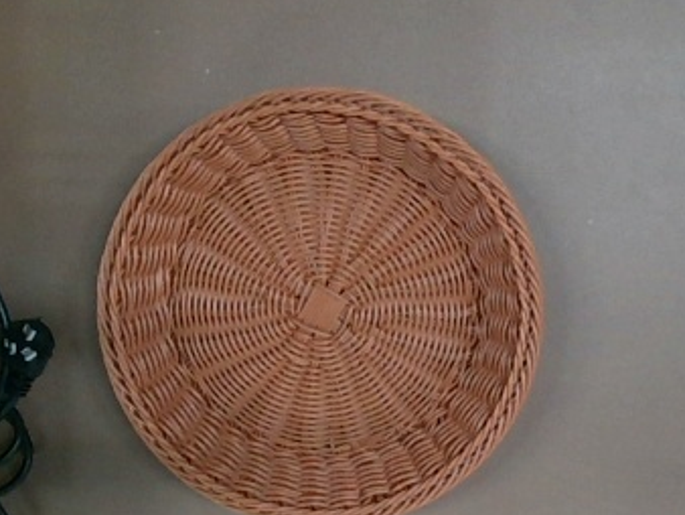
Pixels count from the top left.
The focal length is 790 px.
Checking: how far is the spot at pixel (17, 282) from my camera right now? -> ~22.6 in.
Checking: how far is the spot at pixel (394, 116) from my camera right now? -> ~19.9 in.
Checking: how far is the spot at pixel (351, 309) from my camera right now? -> ~21.6 in.
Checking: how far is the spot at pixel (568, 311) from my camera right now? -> ~22.0 in.
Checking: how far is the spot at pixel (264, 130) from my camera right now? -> ~20.5 in.
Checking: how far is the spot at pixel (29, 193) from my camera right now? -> ~22.4 in.
